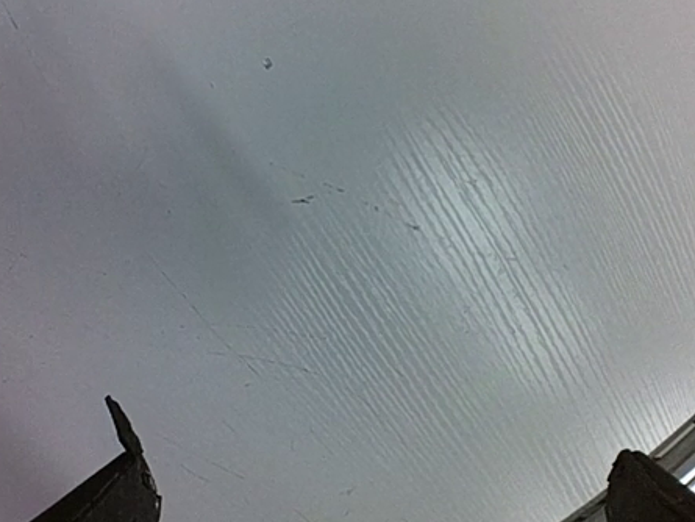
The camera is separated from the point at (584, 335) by 276 mm.
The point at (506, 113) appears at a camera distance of 237 mm.
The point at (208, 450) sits 265 mm from the camera.
